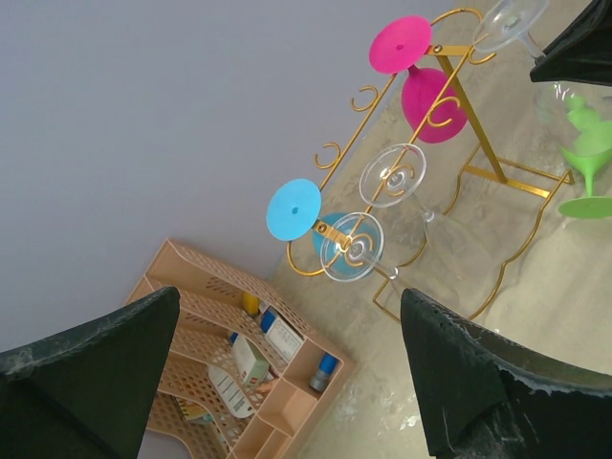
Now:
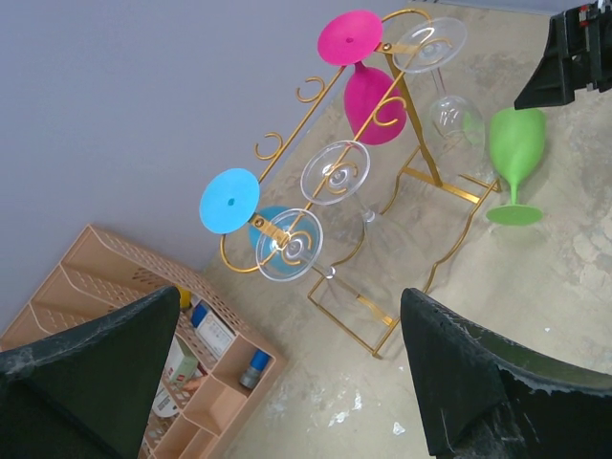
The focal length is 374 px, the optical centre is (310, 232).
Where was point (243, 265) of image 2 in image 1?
[308, 269]
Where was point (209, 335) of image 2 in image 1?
[278, 339]
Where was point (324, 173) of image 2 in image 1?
[381, 177]
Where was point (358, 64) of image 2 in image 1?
[411, 68]
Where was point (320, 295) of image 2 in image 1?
[385, 298]
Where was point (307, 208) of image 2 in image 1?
[367, 212]
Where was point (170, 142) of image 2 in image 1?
[235, 159]
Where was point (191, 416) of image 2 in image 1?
[266, 417]
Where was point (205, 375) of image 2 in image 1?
[276, 378]
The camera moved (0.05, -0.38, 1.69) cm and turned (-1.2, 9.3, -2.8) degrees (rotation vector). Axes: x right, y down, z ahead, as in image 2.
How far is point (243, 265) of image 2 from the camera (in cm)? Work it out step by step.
Same point in image 1: (308, 269)
Lens distortion: small
With the camera's turn undone = (308, 269) rotated by (1.2, -9.3, 2.8) degrees = (245, 260)
Disparity in y = 260 - 265 = -5 px, too small to triangulate
Depth by eye: about 79.5 cm
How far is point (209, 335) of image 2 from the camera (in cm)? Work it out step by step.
Same point in image 1: (278, 339)
Lens distortion: small
With the camera's turn undone = (278, 339) rotated by (1.2, -9.3, 2.8) degrees = (211, 330)
Disparity in y = 330 - 335 = -5 px, too small to triangulate
Depth by eye: about 71.1 cm
